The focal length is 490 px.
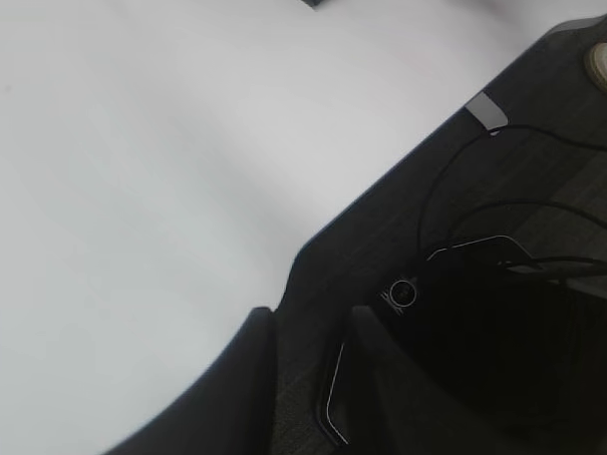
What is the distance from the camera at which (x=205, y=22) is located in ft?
1.469

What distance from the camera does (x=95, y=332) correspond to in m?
0.392

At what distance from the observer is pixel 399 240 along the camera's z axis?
45.38 inches

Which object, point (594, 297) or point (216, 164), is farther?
point (594, 297)

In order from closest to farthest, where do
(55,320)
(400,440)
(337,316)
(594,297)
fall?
(400,440) < (55,320) < (594,297) < (337,316)

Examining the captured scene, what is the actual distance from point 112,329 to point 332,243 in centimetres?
78.7

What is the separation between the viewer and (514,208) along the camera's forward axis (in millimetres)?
1177

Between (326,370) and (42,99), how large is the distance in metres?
0.829

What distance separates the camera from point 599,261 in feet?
3.794

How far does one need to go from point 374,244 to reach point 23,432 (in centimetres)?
86.7

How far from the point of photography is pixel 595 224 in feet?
3.849

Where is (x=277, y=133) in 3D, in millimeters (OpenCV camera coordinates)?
(-23, -82, 430)

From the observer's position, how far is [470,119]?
1219 millimetres

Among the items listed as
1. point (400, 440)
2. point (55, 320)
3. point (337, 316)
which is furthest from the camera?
point (337, 316)

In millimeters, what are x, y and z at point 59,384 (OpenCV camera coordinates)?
(-186, 120, 384)

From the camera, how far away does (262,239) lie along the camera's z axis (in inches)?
16.21

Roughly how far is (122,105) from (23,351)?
0.703ft

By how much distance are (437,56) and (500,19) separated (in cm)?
7.2

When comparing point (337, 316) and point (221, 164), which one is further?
point (337, 316)

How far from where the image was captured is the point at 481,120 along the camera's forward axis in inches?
47.78

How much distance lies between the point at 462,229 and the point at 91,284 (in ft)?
3.072

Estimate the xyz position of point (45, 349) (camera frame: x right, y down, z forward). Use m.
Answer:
(-0.200, 0.094, 0.388)

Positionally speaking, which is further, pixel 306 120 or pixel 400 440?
pixel 306 120
